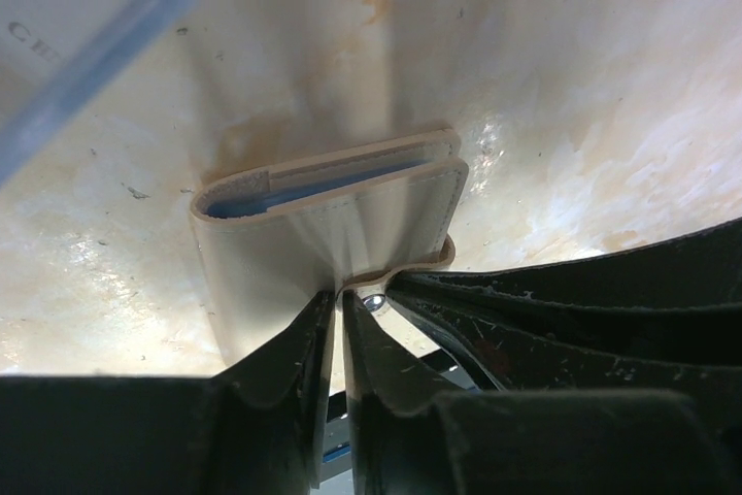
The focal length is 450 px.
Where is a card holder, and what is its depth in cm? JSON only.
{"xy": [318, 222], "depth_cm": 11.4}
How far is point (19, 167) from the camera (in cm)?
9.1
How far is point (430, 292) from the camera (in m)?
0.131
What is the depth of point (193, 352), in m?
0.166
